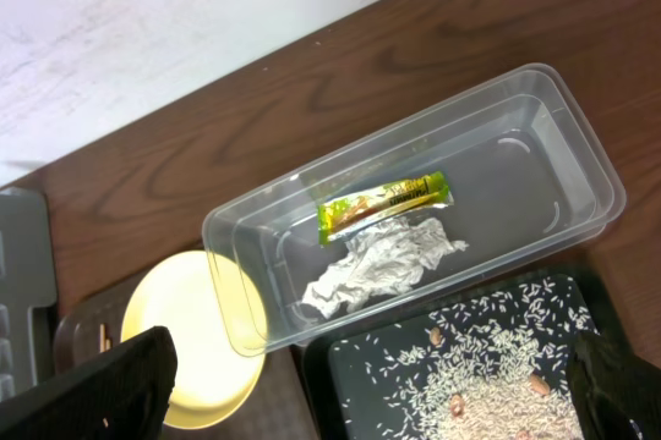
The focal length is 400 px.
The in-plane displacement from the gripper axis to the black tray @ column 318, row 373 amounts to 49 millimeters to the left and 237 millimeters down.
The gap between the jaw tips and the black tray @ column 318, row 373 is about 332 millimeters.
